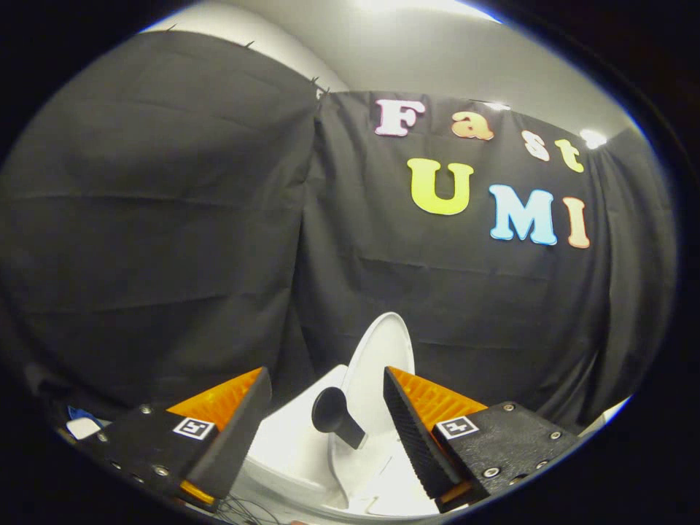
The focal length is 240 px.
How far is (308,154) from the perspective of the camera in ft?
3.469

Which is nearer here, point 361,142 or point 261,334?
point 261,334

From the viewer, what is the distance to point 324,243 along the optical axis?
103.5cm

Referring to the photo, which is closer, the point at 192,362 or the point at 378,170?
the point at 192,362

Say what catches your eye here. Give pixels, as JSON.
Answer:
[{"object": "dark knob-like handle", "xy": [335, 416]}, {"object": "white toilet lid", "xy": [378, 356]}]

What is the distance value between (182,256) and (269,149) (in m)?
0.616

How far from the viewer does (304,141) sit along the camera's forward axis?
102.8cm

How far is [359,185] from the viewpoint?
1.067 meters

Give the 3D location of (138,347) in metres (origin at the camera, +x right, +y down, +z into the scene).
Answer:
(-0.606, 0.276, 0.442)

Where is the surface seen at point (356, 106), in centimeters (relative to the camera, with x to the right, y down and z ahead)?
(6.0, -103.8, 109.9)

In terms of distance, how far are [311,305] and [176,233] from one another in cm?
65.6

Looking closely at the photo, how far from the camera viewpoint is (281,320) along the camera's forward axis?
0.917 meters

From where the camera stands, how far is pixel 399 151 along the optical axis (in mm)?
1060

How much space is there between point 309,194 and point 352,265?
425 mm

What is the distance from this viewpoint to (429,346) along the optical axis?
3.138 feet

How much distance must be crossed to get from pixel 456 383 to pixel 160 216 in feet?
4.539

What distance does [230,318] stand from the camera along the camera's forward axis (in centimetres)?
73.2

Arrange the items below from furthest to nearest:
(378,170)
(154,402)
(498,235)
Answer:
1. (378,170)
2. (498,235)
3. (154,402)
